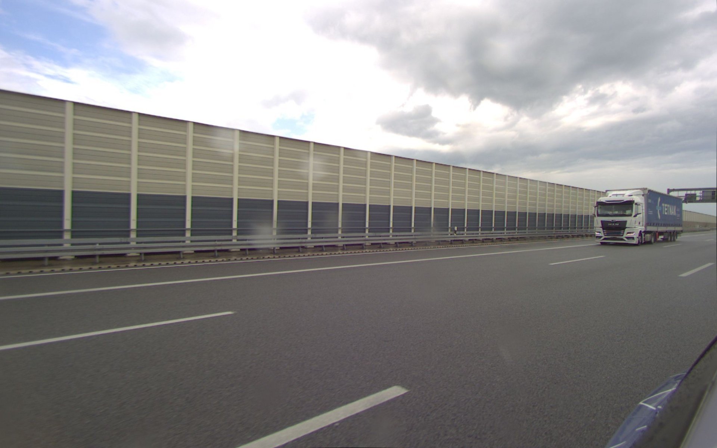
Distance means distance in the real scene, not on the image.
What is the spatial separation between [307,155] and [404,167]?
24.0ft

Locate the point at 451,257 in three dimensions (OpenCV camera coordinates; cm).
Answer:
(408, 153, 1548)

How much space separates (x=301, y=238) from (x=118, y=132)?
9060mm

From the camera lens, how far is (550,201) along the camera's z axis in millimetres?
37212

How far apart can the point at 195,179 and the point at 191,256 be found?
3.18m

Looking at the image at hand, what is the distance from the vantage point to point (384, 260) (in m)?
14.3

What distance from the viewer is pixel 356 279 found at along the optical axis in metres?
9.58

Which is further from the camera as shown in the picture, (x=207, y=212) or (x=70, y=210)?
(x=207, y=212)

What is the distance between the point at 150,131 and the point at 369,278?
10.9m

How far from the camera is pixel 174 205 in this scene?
50.1 feet

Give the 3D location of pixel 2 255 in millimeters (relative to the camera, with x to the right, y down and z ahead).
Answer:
(-10380, 1011, 10949)

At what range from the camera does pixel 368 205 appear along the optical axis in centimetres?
2182

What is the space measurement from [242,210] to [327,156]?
217 inches

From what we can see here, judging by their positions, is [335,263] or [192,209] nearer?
[335,263]

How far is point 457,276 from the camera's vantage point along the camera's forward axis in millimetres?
10287

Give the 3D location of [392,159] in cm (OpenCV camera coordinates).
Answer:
(240, -359, 2300)

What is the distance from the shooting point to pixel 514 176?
3261cm

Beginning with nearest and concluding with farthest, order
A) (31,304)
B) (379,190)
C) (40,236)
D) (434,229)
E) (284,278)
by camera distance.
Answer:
(31,304) → (284,278) → (40,236) → (379,190) → (434,229)

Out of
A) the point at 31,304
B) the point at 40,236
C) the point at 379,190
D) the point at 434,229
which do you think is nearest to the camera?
the point at 31,304

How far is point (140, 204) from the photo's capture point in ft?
47.6

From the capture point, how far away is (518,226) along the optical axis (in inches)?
1305

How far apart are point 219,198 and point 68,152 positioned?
18.1ft

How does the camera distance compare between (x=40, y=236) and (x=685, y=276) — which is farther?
(x=40, y=236)
